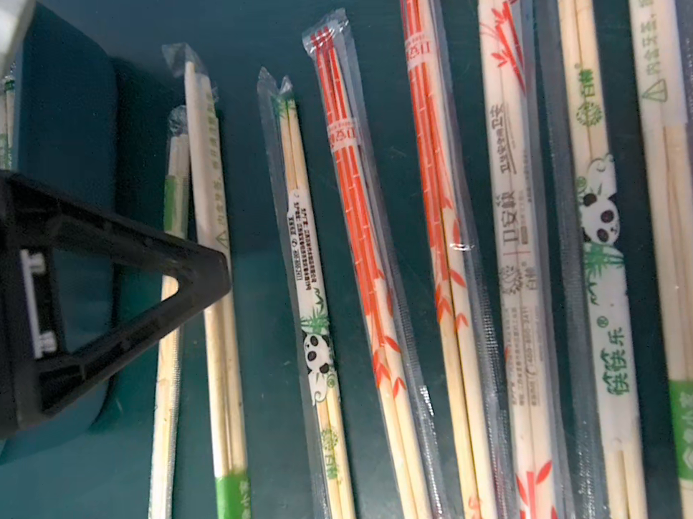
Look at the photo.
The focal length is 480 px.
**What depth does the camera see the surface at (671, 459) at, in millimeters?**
About 155 millimeters.

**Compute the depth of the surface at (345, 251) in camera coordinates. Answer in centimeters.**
About 21.0 centimeters.

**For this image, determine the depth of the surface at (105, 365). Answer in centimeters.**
About 14.0 centimeters.

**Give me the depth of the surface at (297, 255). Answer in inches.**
About 8.5 inches.

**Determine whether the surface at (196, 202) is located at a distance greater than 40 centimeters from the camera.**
No.

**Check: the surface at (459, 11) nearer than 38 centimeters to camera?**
Yes.

